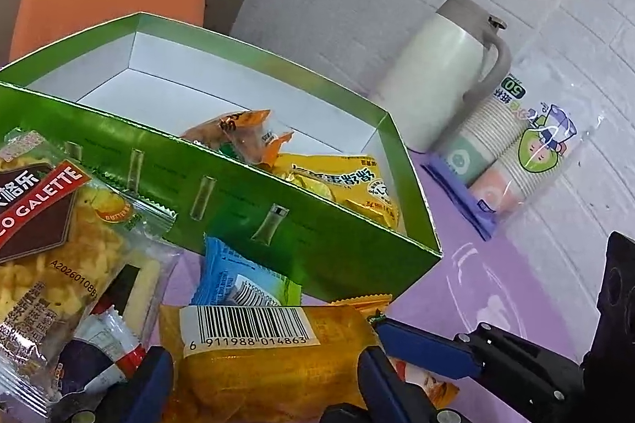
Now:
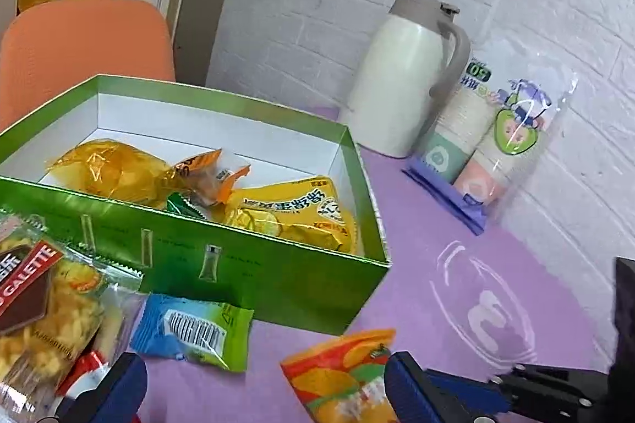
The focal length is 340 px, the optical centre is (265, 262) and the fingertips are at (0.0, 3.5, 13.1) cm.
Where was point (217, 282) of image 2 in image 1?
[269, 246]
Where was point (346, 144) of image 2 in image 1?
[385, 129]
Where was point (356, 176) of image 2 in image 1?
[398, 163]
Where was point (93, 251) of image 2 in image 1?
[130, 186]
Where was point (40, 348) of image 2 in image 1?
[57, 282]
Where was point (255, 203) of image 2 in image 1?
[304, 171]
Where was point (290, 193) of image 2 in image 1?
[340, 167]
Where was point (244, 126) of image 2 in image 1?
[286, 92]
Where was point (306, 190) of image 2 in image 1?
[356, 167]
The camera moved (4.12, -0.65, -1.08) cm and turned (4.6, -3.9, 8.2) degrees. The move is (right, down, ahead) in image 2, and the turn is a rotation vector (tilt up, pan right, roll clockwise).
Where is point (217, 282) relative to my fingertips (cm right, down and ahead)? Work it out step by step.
Same point in image 1: (269, 246)
Lens distortion: small
With the camera's turn undone = (269, 246) rotated by (-4.6, 3.9, -8.2) degrees = (292, 271)
Disparity in x = 292 - 217 = 75 px
Pixels from centre = 292 - 265 = 27 px
Depth = (focal length * move right - pixels from centre * move ahead) / disparity = (340 * 4.12 - 27 * (-1.08)) / 75 = (1400.8 - (-29.16)) / 75 = 1429.96 / 75 = 19.1 cm
Right of the camera = (x - centre x) * depth / focal length = (217 - 265) * 19.1 / 340 = -2.7 cm
Down from the camera = (y - centre y) * depth / focal length = (282 - 262) * 19.1 / 340 = 1.1 cm
Offset = (right, down, depth) - fingertips = (-2.7, 1.1, 19.1) - (0.0, 3.5, 13.1) = (-2.7, -2.4, 6.0) cm
Between the fingers? no
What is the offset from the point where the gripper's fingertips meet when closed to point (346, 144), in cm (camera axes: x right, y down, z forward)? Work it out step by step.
Same point in image 1: (385, 129)
Lens distortion: too large to triangulate
Depth ≈ 31.1 cm
Right of the camera ≈ 7.8 cm
Down from the camera ≈ -11.6 cm
Offset = (right, down, depth) - fingertips = (7.8, -11.6, 31.1) - (0.0, 3.5, 13.1) = (7.8, -15.1, 18.0) cm
Between the fingers? no
